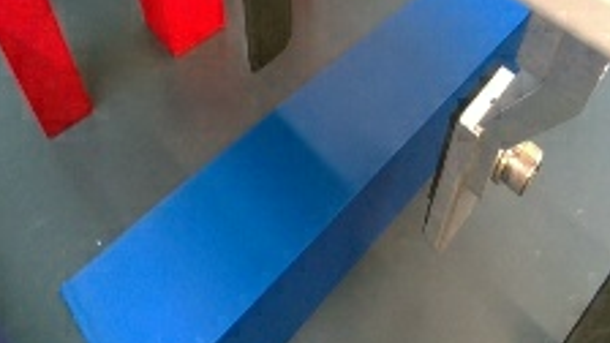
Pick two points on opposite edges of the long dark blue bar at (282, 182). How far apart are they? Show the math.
Actual size ~ 5.3 cm
Edge pixels: (237, 143), (362, 252)
Apparent size = sqrt((362 - 237)**2 + (252 - 143)**2) = 166 px
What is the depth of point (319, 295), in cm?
14.5
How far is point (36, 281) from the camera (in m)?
0.150
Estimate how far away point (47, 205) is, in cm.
16.5
